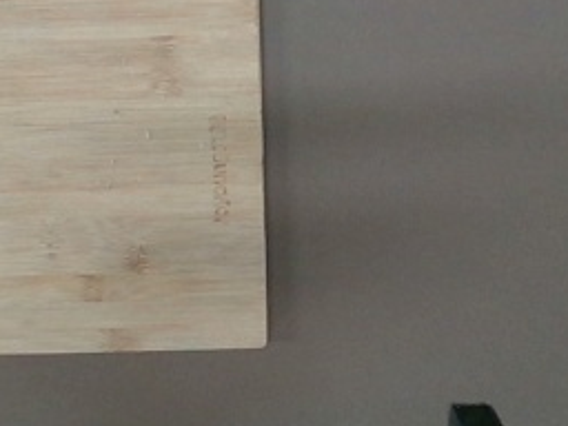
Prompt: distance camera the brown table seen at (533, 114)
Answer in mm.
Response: 543mm

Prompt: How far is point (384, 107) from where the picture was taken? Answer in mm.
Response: 538mm

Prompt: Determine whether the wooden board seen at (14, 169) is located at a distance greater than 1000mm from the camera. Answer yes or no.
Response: No

